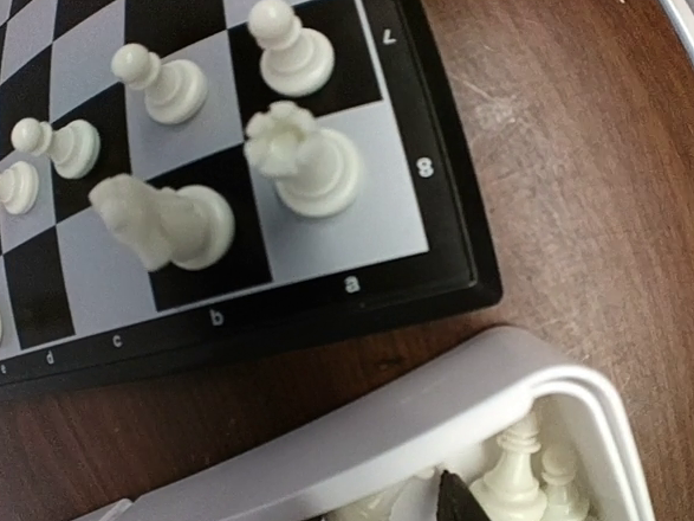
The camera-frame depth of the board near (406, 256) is 3.1 inches.
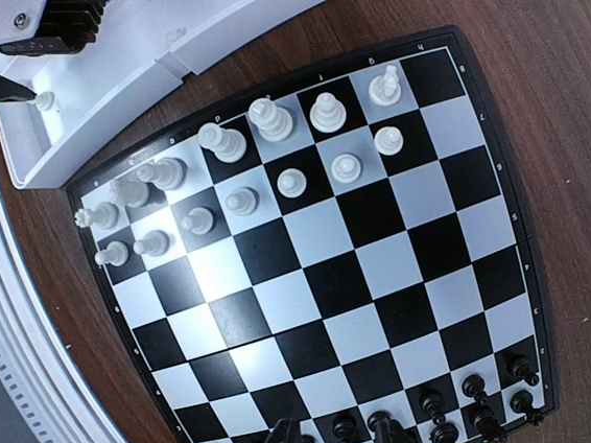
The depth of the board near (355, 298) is 8.0 inches.
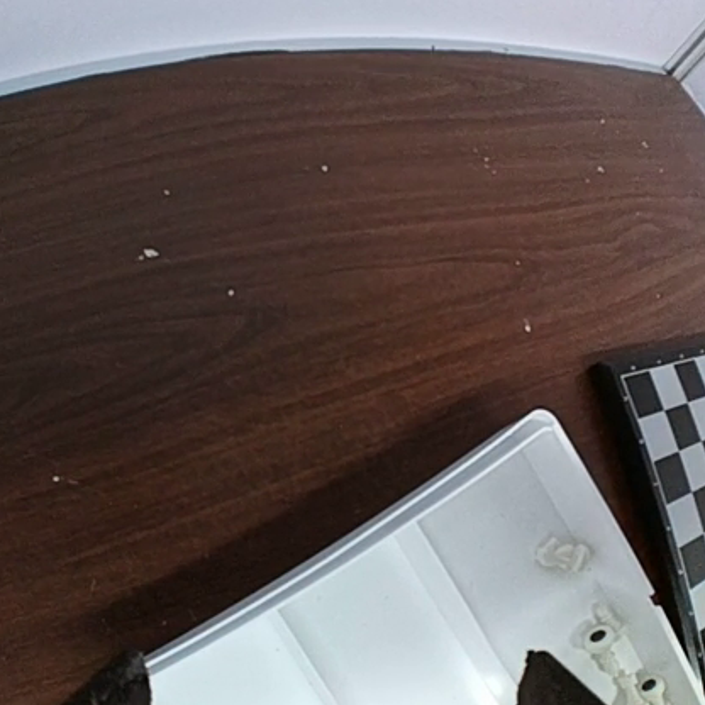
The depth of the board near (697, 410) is 14.8 inches.
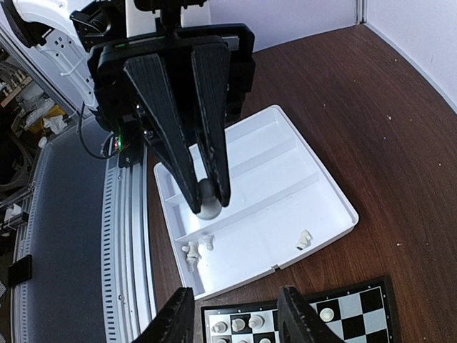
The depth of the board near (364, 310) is 10.3 inches.
